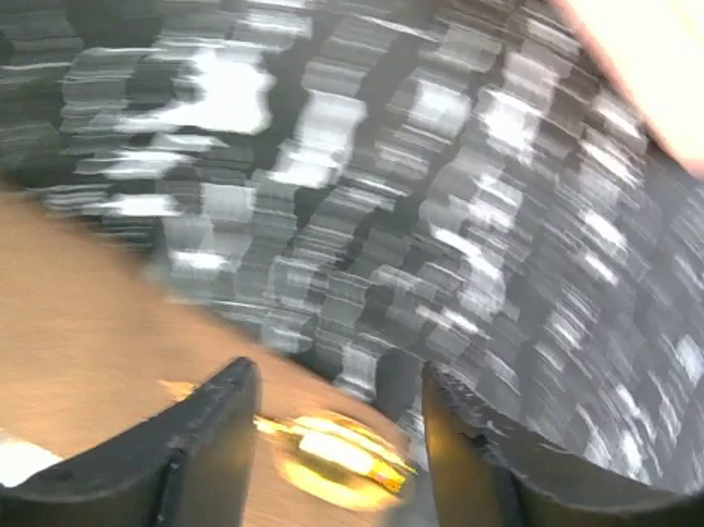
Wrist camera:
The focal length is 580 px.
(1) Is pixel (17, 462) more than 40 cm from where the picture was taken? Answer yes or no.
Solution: No.
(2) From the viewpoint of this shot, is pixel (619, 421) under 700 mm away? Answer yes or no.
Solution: Yes.
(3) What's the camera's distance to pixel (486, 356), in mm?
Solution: Somewhere near 372 mm.
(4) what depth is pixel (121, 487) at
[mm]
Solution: I'd say 64 mm.
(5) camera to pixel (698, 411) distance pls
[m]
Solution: That's 0.541 m.
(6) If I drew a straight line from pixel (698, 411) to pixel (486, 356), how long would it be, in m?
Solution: Looks like 0.305 m.
